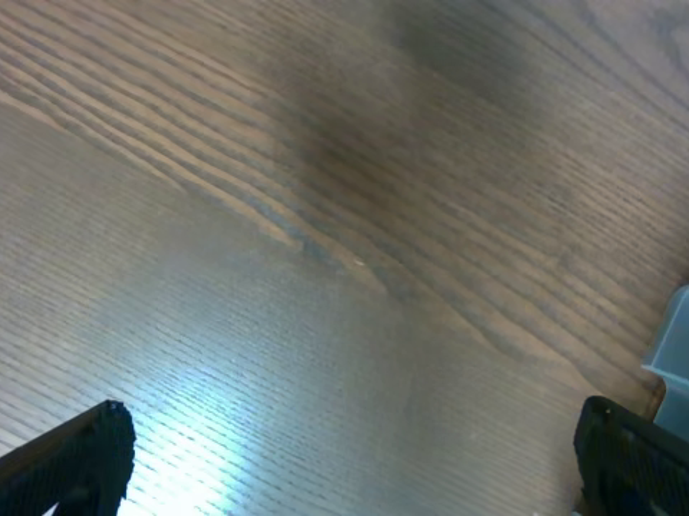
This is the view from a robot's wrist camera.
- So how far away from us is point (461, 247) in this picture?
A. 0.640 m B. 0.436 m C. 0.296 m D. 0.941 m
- C
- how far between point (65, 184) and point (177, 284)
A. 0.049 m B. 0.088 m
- B
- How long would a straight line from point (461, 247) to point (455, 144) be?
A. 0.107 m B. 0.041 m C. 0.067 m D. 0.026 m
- C
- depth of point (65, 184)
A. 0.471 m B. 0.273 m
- B
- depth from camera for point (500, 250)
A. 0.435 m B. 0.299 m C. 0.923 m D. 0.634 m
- B
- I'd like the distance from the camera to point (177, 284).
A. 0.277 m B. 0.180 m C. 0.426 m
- A
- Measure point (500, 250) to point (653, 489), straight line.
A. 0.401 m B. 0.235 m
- B
